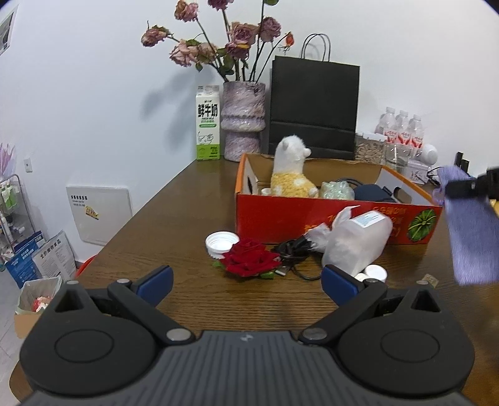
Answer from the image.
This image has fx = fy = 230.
Does the red artificial rose at pixel (248, 258) fit in 3.4 inches of space side to side?
A) Yes B) No
Answer: A
What's the range from the camera to the translucent plastic container at pixel (357, 240)?
A) 16.8 inches B) 8.7 inches
Answer: B
please estimate depth for the plush alpaca at pixel (288, 181)
A) 26.9 inches B) 15.4 inches
Answer: B
If you measured from the camera, would the red cardboard box at pixel (265, 219) or the red artificial rose at pixel (248, 258) be closer?
A) the red artificial rose B) the red cardboard box
Answer: A
